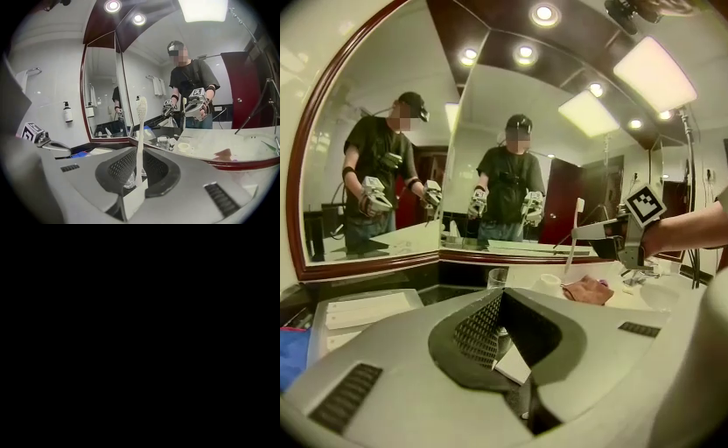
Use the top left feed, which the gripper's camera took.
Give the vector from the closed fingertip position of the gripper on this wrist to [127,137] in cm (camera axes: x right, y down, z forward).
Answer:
(-9.2, 12.5, 34.8)

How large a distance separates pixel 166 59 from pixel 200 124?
1.608 metres

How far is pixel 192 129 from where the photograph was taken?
619 millimetres

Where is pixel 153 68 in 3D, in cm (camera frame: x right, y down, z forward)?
(28.0, -100.0, 128.3)

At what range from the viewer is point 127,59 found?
0.830 m

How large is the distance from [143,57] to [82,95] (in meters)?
1.264

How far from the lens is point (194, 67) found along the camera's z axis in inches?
19.37

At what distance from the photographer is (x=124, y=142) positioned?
45.8cm

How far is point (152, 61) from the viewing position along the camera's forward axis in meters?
1.262

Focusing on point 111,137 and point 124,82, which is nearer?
point 111,137

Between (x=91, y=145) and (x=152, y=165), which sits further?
(x=91, y=145)

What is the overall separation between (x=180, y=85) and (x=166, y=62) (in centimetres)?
122.3

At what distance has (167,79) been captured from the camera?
1489mm

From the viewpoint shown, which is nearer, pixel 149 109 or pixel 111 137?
pixel 111 137

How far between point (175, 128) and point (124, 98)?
2.460 feet

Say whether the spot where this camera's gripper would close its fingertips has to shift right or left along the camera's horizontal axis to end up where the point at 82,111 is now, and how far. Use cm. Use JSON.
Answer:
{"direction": "left", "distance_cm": 49.7}

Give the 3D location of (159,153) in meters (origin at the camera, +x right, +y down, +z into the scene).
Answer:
(0.025, 0.055, 0.079)

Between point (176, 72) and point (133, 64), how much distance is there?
65.7cm

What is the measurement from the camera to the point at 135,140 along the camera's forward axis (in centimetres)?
39.9

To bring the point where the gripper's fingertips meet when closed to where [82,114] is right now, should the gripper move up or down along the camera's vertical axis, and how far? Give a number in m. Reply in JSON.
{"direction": "up", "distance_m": 0.041}

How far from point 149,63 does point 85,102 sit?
4.513 ft

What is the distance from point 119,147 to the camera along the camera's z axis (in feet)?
1.530

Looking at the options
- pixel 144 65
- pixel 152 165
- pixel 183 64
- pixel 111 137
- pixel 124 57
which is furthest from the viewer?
pixel 144 65

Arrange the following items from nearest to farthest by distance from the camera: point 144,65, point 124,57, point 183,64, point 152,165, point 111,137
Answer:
point 152,165 → point 111,137 → point 183,64 → point 124,57 → point 144,65

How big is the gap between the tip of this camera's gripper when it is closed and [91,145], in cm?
64.2

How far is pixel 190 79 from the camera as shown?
556 mm

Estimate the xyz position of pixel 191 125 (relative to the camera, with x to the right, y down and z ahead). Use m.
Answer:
(0.591, 0.150, 0.659)
